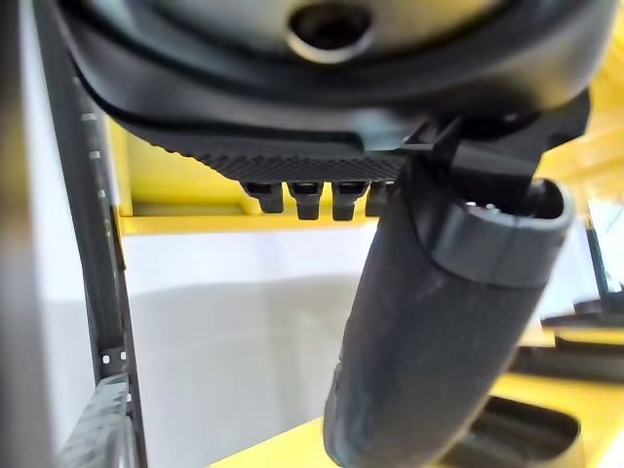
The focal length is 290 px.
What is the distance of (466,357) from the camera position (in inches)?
2.67

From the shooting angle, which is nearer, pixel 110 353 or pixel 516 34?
pixel 516 34

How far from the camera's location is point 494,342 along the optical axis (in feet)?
0.21

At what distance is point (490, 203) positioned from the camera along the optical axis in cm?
6.3

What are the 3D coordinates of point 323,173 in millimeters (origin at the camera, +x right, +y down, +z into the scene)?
(-1, -20, 81)

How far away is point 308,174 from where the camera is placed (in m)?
0.08

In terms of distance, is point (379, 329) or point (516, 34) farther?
point (379, 329)

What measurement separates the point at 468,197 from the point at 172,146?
0.209ft

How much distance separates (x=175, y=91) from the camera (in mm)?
52

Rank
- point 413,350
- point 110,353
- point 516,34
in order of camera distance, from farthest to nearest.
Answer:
point 110,353 > point 413,350 > point 516,34

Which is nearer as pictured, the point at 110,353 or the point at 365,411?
the point at 365,411

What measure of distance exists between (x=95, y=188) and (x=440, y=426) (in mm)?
223

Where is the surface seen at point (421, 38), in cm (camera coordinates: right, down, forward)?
(1.5, -3.3, 4.6)

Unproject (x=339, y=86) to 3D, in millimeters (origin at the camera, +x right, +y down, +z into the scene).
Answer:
(2, -28, 52)

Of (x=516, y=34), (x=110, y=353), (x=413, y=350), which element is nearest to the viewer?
(x=516, y=34)

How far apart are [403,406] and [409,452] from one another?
0.060ft

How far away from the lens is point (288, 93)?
2.10 inches

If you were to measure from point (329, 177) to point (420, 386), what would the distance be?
0.06 meters

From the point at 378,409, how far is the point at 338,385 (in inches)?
0.56

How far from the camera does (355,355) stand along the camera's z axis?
7.9 centimetres

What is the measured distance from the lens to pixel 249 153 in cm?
6.5

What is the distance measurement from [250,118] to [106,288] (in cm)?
20.5

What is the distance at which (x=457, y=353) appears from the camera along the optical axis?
68 mm
